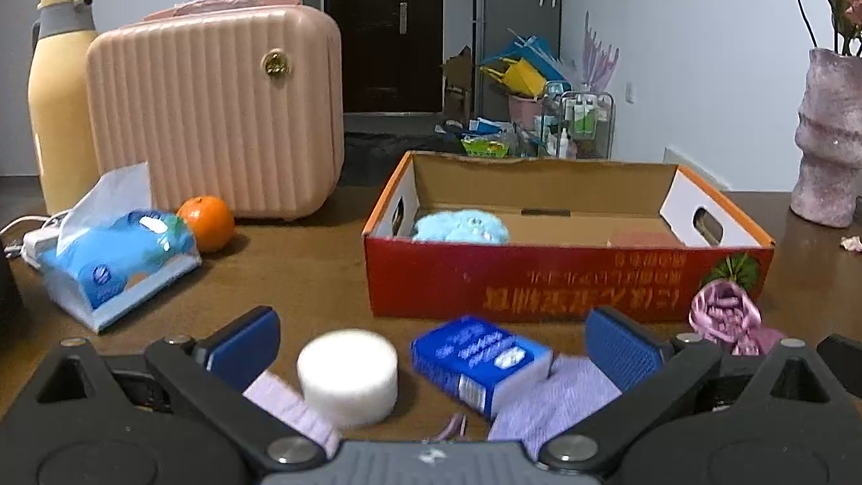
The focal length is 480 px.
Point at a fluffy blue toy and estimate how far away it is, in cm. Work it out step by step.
Location: (460, 228)
Opposite edges: (415, 224), (506, 228)
Apparent span = √((506 - 415)² + (228 - 224)²) = 91 px
Real span ≈ 8.6 cm
Depth = focal length × real span / apparent span = 480 × 8.6 / 91 = 45.4 cm
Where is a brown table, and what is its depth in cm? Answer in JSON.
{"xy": [309, 271], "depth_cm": 42.8}
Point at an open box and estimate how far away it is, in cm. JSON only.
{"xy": [566, 278], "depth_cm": 33.2}
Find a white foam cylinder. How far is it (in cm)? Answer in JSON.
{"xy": [347, 377], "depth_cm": 25.3}
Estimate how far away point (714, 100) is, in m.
1.177
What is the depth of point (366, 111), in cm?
485.2
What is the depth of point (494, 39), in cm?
289.1
